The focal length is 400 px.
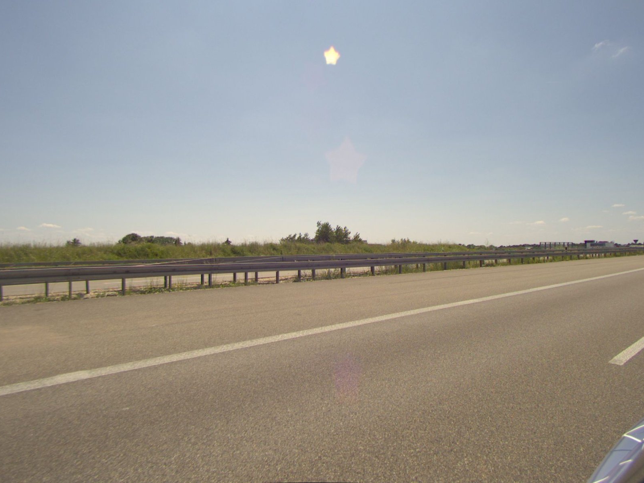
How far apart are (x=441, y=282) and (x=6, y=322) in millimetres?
12029

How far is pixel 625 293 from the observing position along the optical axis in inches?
443

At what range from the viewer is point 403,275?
16815 millimetres

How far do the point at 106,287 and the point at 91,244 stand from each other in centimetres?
1369

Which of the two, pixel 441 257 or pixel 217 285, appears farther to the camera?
pixel 441 257

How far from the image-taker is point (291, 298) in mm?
10030

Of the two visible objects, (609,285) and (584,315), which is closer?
(584,315)

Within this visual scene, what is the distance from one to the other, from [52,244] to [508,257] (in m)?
29.7

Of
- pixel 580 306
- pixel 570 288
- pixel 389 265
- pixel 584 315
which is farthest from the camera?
pixel 389 265

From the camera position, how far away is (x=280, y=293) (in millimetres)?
10990

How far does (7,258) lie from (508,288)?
23.9 meters

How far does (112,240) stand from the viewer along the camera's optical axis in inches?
1051

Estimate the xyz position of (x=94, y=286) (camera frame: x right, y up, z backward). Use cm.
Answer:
(-799, -152, -1391)

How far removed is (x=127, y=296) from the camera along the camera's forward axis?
10.5 m

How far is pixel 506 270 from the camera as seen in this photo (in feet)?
65.0

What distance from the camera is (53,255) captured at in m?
22.3

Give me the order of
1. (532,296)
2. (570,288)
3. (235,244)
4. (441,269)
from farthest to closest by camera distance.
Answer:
1. (235,244)
2. (441,269)
3. (570,288)
4. (532,296)

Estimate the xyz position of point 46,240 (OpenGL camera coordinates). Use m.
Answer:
(-15.57, 0.04, -22.35)

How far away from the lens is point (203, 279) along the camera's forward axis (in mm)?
14261

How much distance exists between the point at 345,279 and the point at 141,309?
8.24m

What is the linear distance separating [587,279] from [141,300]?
15.4m

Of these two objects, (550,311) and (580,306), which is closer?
(550,311)

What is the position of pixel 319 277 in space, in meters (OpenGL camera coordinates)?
(-0.09, -1.49, -17.07)
